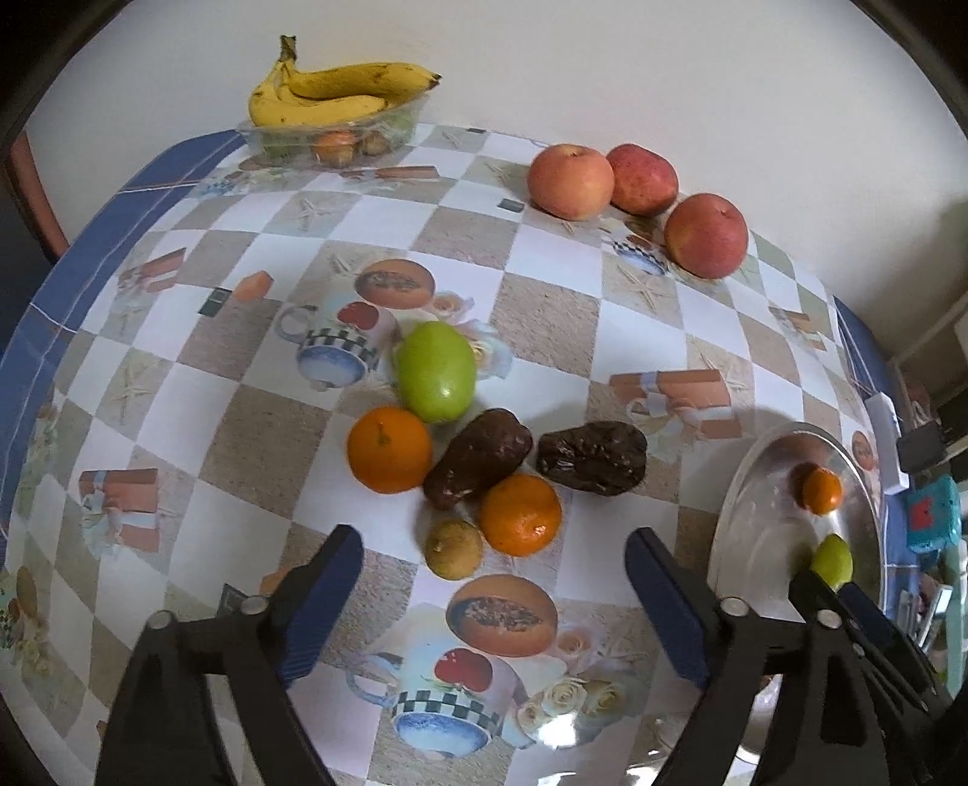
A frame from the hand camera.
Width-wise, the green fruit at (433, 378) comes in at 40 mm.
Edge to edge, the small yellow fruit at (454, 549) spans 25 mm.
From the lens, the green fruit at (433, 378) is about 164 mm away.
